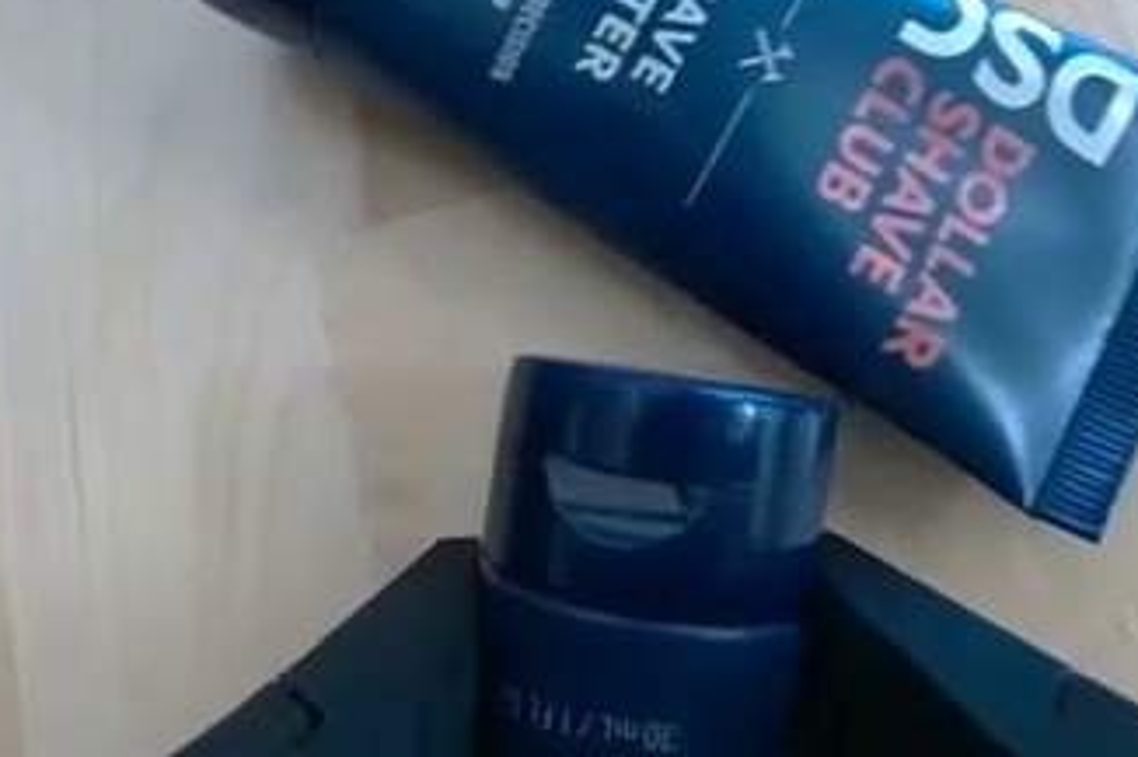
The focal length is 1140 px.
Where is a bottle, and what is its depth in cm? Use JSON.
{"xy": [664, 469], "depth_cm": 8.5}
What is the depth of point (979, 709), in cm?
7.0
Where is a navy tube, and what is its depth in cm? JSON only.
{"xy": [912, 176], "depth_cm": 9.6}
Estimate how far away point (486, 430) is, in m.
0.115
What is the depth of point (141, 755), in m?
0.119
